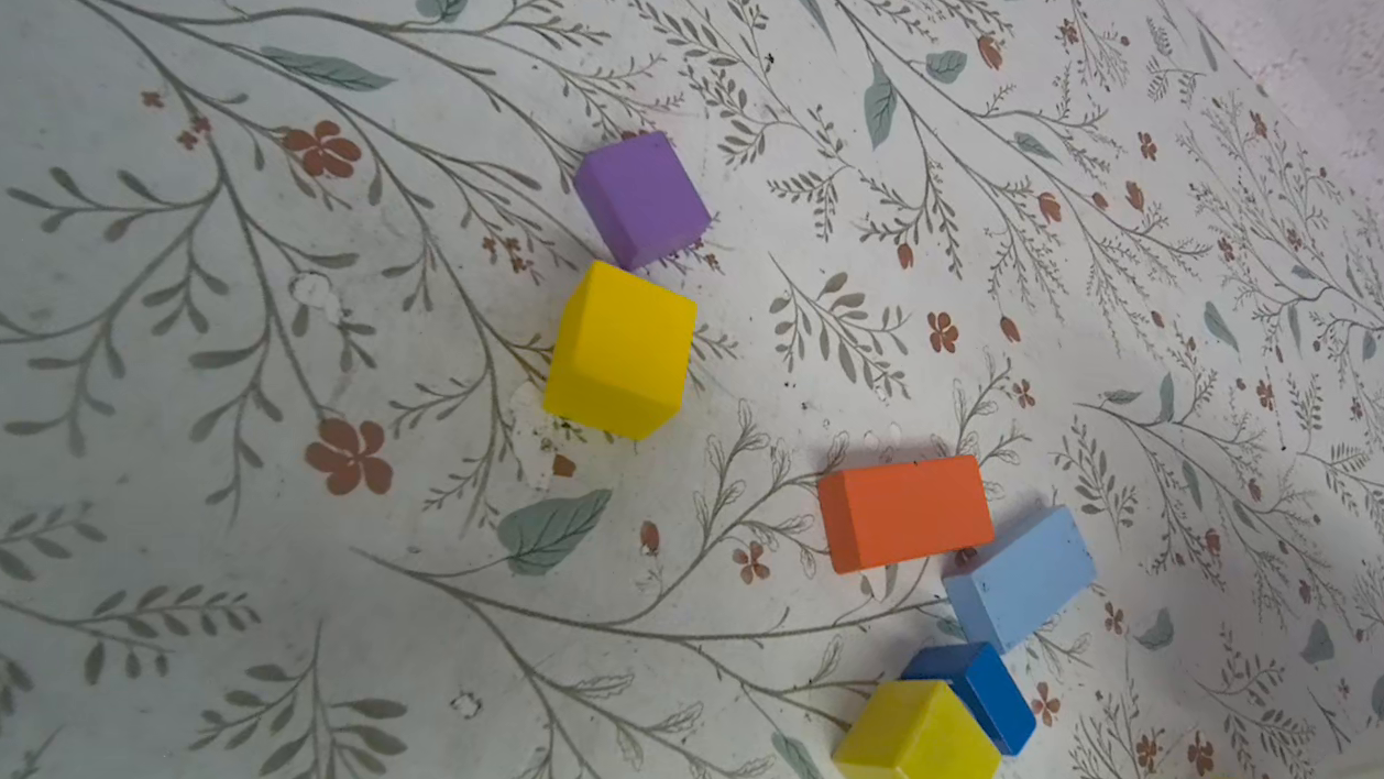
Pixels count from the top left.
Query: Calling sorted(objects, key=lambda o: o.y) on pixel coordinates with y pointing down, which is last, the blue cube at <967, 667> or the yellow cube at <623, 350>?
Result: The blue cube
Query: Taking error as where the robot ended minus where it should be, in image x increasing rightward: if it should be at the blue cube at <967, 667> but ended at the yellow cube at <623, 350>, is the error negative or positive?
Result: Negative
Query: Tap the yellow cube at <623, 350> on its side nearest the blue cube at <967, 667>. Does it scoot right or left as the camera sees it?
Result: Left
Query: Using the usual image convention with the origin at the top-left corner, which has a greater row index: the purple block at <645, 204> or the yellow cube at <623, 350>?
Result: The yellow cube
